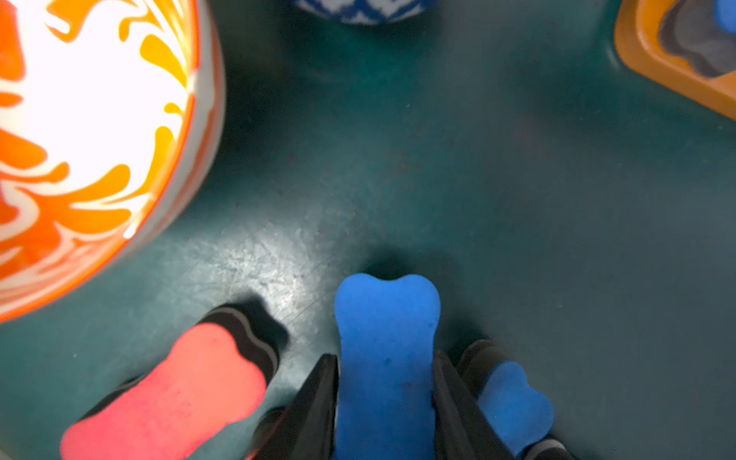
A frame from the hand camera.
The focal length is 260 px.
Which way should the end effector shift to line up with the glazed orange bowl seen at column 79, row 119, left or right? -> Left, that's it.
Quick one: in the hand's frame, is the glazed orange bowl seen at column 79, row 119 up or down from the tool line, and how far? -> Nudge it 3.1 inches up.
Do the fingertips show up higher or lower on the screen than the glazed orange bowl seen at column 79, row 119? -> The fingertips are lower in the image.
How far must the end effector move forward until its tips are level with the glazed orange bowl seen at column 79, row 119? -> 1.4 inches more.
